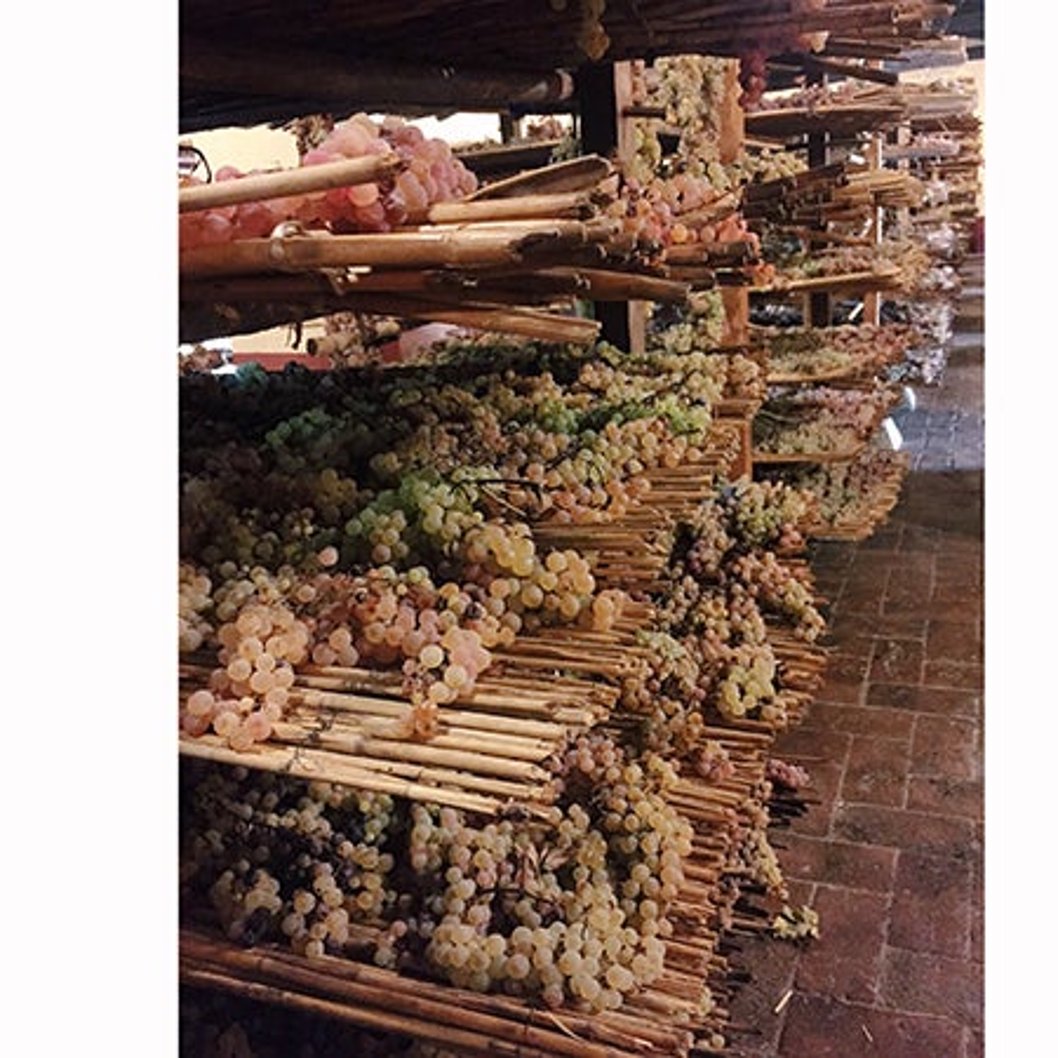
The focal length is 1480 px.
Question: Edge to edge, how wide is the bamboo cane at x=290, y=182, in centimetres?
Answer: 1.9 cm

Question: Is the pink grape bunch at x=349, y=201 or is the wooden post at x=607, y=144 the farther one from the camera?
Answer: the wooden post

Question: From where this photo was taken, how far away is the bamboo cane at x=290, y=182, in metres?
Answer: 1.161 m

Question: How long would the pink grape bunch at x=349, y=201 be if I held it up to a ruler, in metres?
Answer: 0.250 m

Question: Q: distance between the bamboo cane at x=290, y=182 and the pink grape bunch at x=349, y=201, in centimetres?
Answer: 8.2 cm

